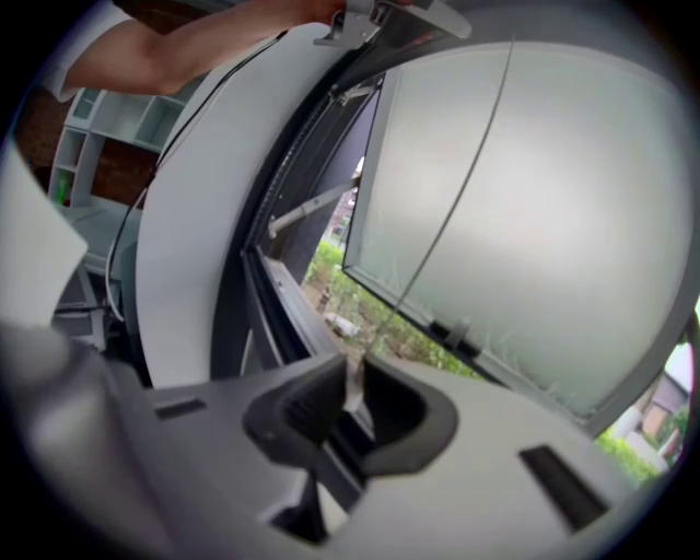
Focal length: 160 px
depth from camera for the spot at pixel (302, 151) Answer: about 31.6 cm
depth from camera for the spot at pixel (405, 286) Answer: about 42.6 cm
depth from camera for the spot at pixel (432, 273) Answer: about 36.3 cm
